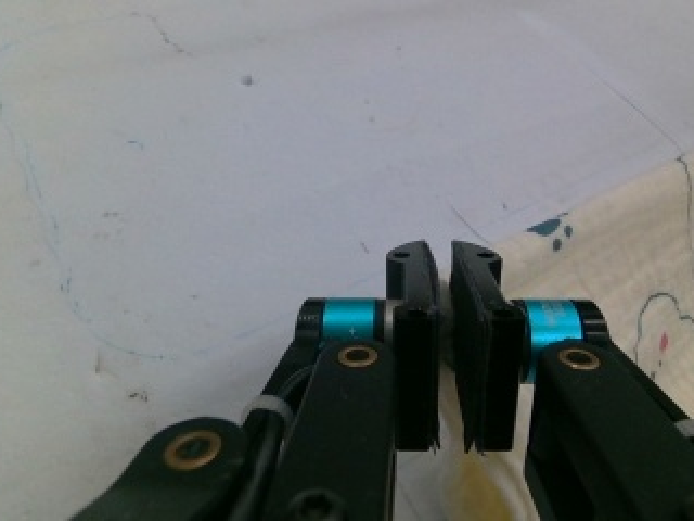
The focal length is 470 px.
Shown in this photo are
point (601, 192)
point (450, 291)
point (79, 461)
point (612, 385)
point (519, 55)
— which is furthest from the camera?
point (519, 55)

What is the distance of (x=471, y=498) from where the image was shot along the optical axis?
10.3cm

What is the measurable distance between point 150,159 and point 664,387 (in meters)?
0.206

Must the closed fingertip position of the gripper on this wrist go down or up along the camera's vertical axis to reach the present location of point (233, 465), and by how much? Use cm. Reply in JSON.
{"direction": "down", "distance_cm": 1.6}

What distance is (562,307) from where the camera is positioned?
0.078m

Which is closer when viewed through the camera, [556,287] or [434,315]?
[434,315]

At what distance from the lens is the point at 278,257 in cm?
16.8

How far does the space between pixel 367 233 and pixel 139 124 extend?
0.333 ft

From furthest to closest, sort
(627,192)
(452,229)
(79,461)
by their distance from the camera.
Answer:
(452,229) > (627,192) > (79,461)

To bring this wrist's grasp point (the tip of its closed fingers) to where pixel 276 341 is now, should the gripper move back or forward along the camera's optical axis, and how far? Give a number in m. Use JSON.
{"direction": "forward", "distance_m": 0.038}

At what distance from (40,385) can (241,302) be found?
0.187 ft

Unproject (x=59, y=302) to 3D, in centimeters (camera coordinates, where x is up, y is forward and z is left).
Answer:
(-1.3, 15.0, 8.6)

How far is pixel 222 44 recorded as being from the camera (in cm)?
23.3

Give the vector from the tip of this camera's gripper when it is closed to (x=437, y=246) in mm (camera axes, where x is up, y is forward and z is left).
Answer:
(13, 67, -14)

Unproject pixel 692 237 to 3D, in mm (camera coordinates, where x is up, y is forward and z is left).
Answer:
(9, 172, -136)

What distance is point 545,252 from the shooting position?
0.452 ft

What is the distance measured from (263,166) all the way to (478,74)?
0.441 ft

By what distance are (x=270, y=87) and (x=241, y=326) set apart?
0.120m

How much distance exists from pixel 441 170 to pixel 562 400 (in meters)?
0.155

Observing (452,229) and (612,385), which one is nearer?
(612,385)

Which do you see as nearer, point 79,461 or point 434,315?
point 434,315

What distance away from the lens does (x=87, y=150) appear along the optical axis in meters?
0.185

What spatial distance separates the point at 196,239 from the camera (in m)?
0.168

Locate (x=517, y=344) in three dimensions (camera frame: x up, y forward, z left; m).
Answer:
(-0.014, 0.075, -0.028)

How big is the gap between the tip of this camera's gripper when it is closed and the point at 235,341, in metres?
0.068

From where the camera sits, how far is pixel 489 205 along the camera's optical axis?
0.640 feet

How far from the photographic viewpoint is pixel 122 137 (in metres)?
0.190
